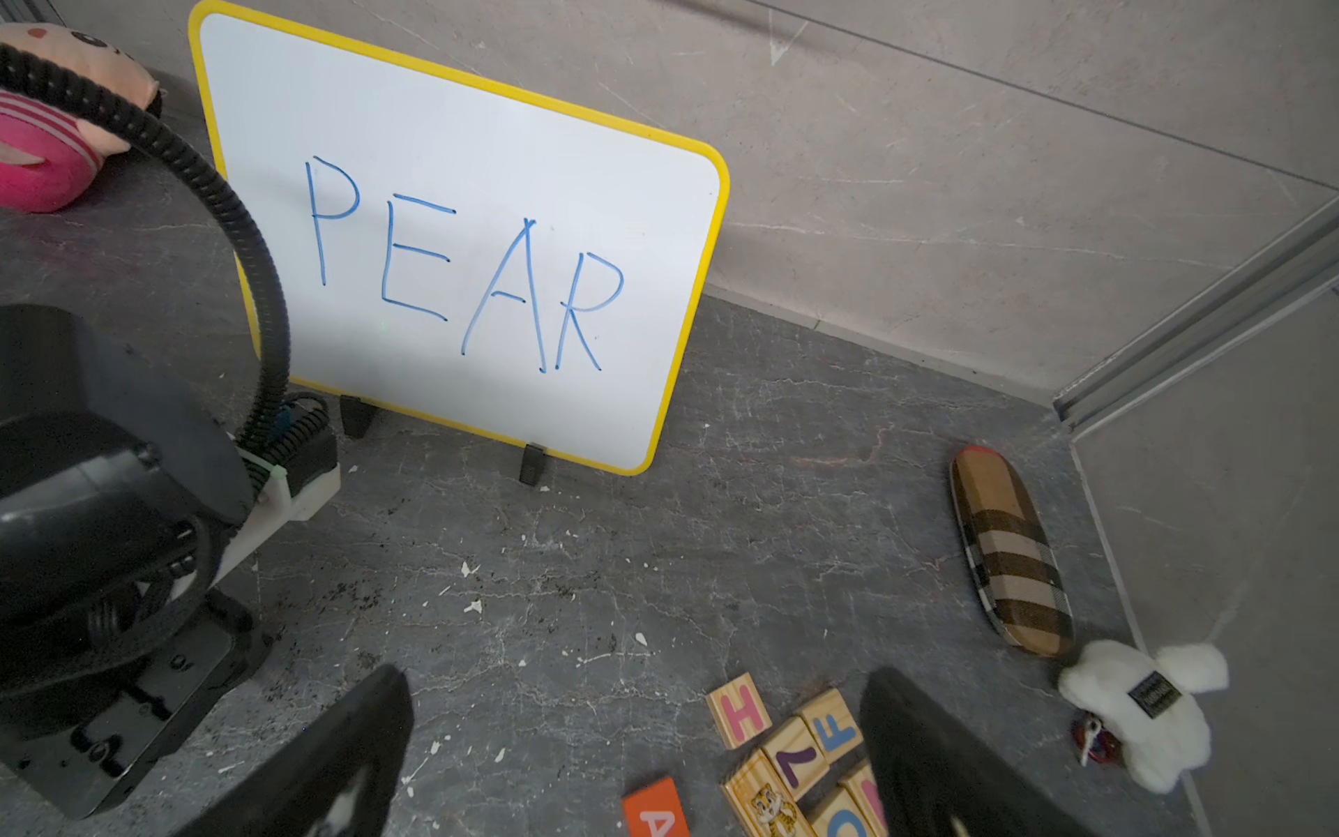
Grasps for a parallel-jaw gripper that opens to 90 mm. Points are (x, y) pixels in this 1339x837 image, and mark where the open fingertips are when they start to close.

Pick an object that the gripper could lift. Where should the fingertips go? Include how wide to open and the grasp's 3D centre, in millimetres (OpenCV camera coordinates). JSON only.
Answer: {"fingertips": [[699, 732], [766, 692]], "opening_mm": 52, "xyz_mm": [57, 174, 298]}

